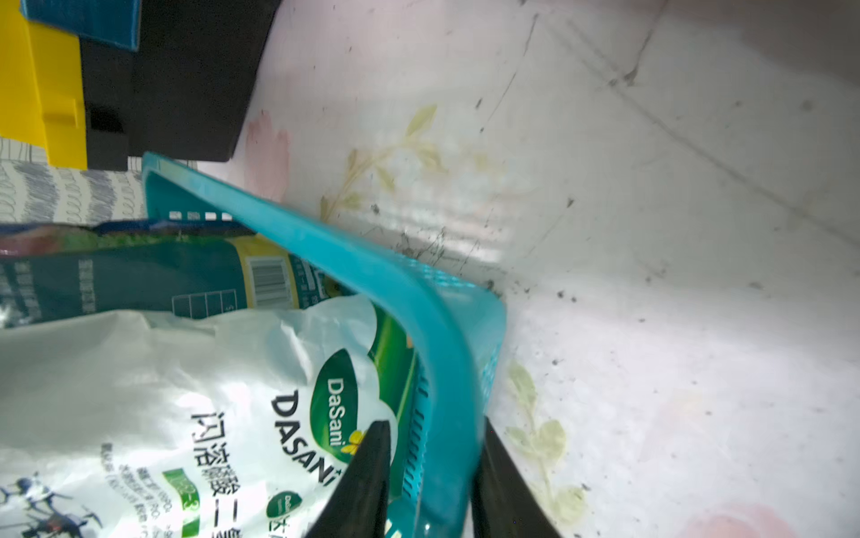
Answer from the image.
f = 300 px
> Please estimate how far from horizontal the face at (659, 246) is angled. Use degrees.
0 degrees.
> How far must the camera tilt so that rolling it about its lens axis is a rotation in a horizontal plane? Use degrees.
40 degrees.
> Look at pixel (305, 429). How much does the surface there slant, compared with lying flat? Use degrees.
60 degrees.
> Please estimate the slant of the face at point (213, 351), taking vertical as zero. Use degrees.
24 degrees.
